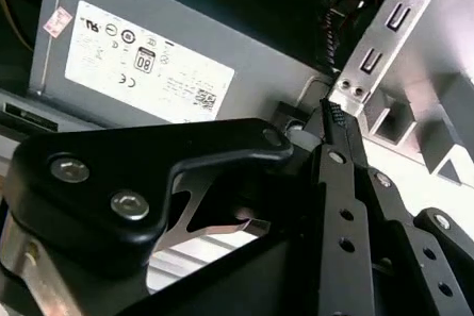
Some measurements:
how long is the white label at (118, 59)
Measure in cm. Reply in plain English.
The maximum extent of the white label at (118, 59) is roughly 7.8 cm.
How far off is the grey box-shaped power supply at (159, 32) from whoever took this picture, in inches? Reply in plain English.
The grey box-shaped power supply at (159, 32) is at a depth of 7.8 in.
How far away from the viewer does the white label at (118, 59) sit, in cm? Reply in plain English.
In camera coordinates, the white label at (118, 59) has a depth of 20.7 cm.
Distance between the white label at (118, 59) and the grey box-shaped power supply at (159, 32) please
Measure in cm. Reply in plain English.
The white label at (118, 59) and the grey box-shaped power supply at (159, 32) sit about 2.6 cm from each other.
